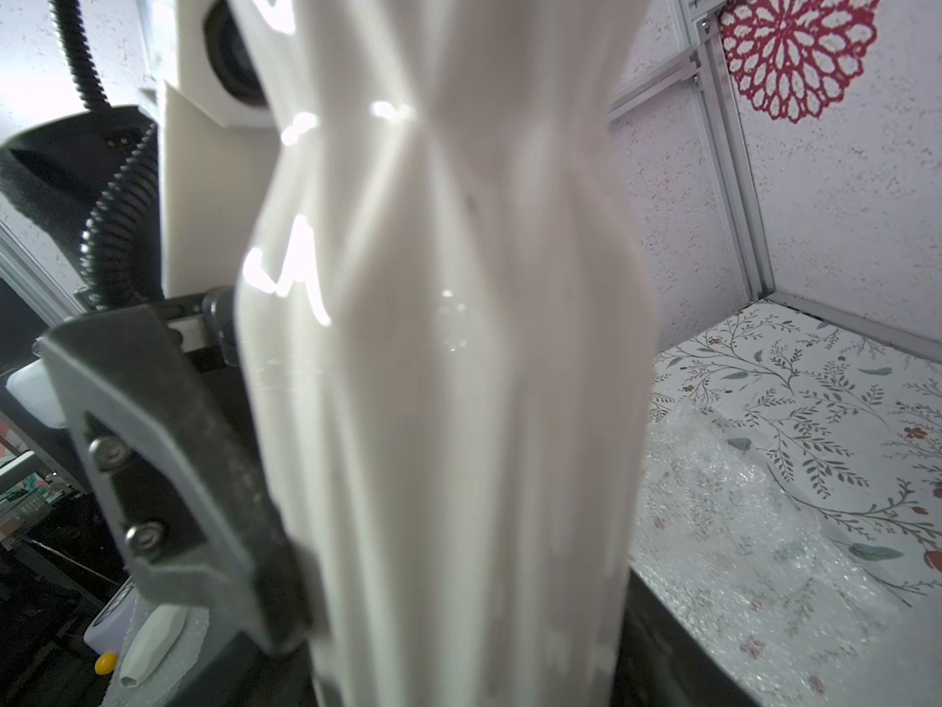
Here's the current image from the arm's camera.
How far forward is the bubble wrap near (770,597), measured from the fingertips along where the gripper points?
Answer: The bubble wrap near (770,597) is 6.0 in ahead.
How far is the bubble wrap near (770,597) laterally from where the fingertips are?
Answer: Roughly 10.4 in to the right for the bubble wrap near (770,597).
What's the tool-frame vertical offset between the gripper's line and the bubble wrap near (770,597)?
Answer: I'd say 9.6 in down.
